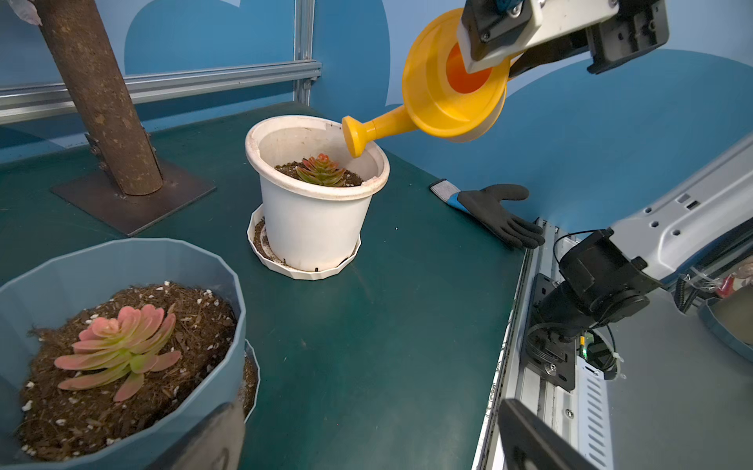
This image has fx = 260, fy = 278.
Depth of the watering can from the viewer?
Approx. 24.0 centimeters
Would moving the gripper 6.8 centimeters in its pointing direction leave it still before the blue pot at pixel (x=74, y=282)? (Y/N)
Y
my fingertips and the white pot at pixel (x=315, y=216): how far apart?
Approx. 22.1 centimeters
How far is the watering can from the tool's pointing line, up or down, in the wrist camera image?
9.8 centimeters up
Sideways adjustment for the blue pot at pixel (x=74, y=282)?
20.2 centimeters to the left
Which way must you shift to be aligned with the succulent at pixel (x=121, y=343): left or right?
Left
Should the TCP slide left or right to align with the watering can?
Right
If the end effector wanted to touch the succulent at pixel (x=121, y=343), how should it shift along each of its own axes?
16.0 centimeters to the left, 3.5 centimeters down, 6.5 centimeters forward
